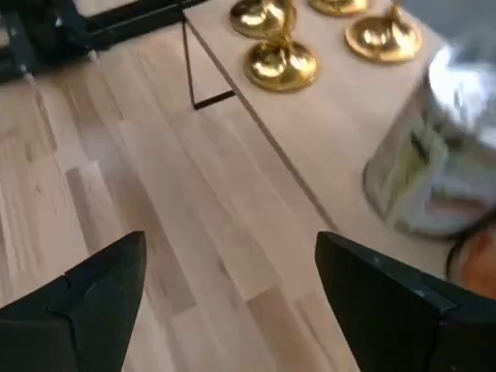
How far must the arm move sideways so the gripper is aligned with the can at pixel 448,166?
right: 4.1 in

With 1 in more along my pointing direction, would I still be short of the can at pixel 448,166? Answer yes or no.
yes

